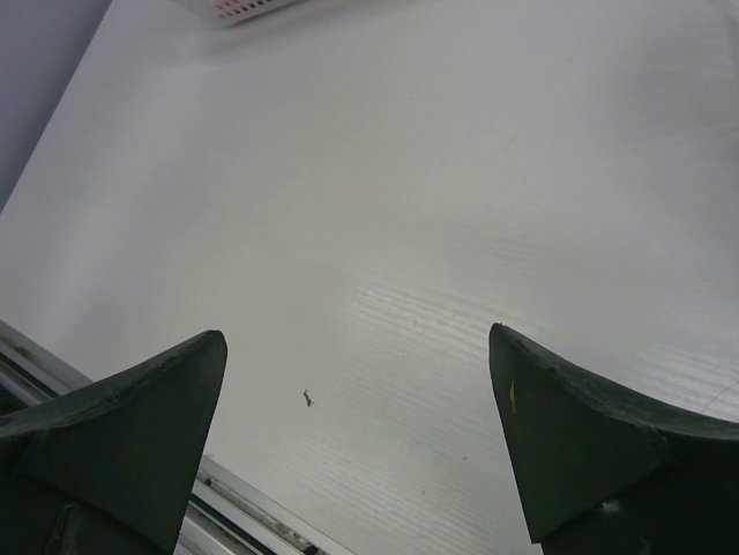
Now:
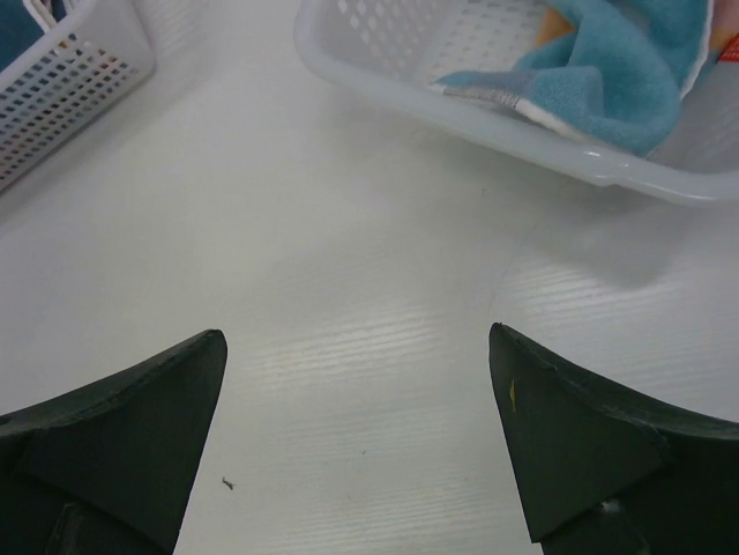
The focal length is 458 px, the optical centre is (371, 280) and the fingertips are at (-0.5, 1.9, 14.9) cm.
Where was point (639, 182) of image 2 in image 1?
out of view
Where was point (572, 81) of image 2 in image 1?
out of view
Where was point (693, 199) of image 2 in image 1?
out of view
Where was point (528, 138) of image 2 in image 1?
out of view
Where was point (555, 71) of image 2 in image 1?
out of view
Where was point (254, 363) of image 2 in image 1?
[397, 298]
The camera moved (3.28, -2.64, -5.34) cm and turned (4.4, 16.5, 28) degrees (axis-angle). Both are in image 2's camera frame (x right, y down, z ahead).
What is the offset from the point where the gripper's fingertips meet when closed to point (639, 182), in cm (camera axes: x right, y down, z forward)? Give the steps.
Match in image 1: out of view, so can't triangulate
Depth: about 19.9 cm
Right of the camera: about 11.8 cm
Down from the camera: about -4.3 cm
Offset = (right, down, depth) - fingertips = (11.8, -4.3, 19.9) - (-0.5, 1.9, 14.9) = (12.3, -6.2, 5.0) cm
Would the fingertips close on that exact spot? no
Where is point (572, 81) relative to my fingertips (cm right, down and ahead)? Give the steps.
Match in image 1: out of view, so can't triangulate
Depth: about 22.0 cm
Right of the camera: about 9.8 cm
Down from the camera: about -9.7 cm
Offset = (right, down, depth) - fingertips = (9.8, -9.7, 22.0) - (-0.5, 1.9, 14.9) = (10.3, -11.6, 7.1) cm
Would the fingertips close on that exact spot? no
